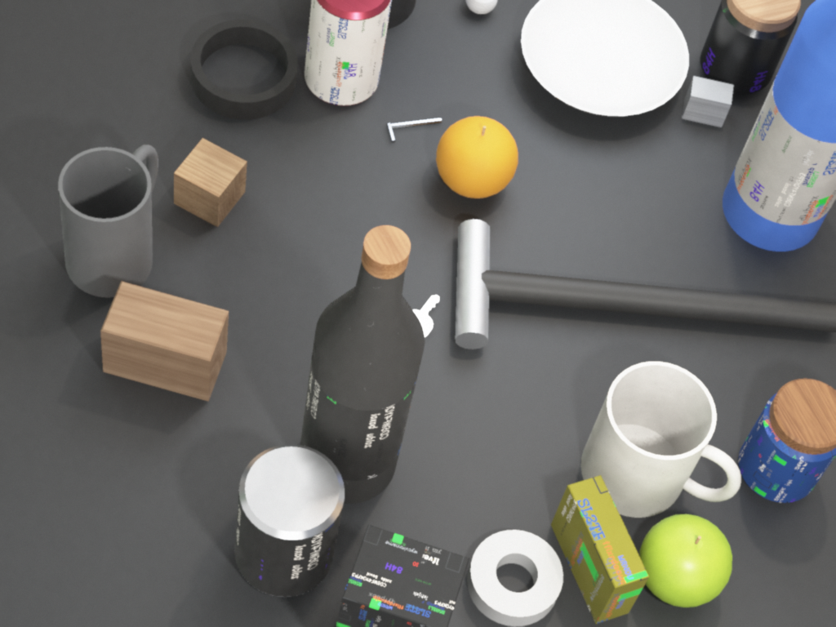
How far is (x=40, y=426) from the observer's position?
1.37m

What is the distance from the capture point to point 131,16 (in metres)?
1.59

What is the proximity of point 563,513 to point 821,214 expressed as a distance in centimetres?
36.8

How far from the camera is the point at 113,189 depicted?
1.43 metres

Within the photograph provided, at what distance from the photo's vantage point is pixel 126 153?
1385 millimetres

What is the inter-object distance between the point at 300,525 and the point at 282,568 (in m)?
0.06

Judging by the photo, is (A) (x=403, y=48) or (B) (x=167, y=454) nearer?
(B) (x=167, y=454)

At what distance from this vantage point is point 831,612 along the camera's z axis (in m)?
1.37

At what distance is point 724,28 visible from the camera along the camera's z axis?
157.5 cm

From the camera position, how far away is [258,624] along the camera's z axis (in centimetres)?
131.0

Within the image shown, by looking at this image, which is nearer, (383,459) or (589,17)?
(383,459)

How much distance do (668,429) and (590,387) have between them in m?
0.07

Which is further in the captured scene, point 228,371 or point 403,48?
point 403,48

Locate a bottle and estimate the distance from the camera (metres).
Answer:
[366,370], 1.205 metres

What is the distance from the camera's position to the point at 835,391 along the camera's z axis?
136.0cm

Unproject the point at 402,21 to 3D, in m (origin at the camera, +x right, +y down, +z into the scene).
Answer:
(-0.014, -0.266, 1.628)

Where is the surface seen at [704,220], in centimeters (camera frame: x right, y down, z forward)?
(24.9, -8.1, 155.2)

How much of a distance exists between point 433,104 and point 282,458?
0.45 meters
